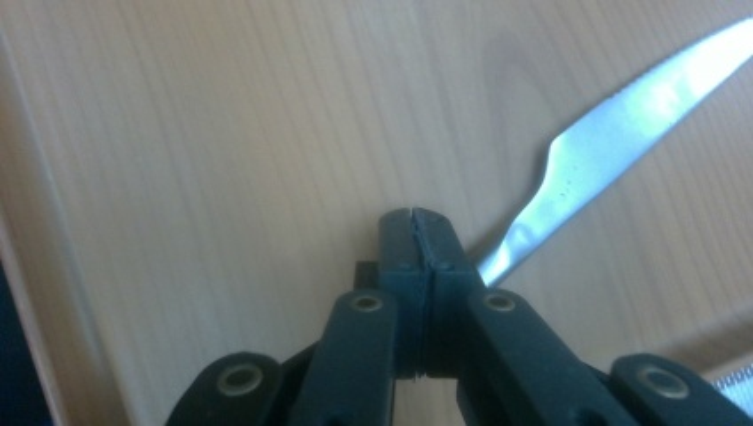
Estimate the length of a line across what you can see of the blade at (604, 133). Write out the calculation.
True size ≈ 2.2 cm
Opposite edges: (587, 114), (630, 164)
Apparent size = √((630 − 587)² + (164 − 114)²) = 66 px
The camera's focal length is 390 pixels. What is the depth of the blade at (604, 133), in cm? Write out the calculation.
Distance from the camera = focal length × true size ÷ apparent size = 390 × 2.2 ÷ 66 = 13.0 cm
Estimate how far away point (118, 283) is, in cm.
11.3
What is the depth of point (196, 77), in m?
0.12
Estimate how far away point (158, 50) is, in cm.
11.5
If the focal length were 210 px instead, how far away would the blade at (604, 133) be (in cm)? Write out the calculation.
Distance from the camera = focal length × true size ÷ apparent size = 210 × 2.2 ÷ 66 = 7.0 cm
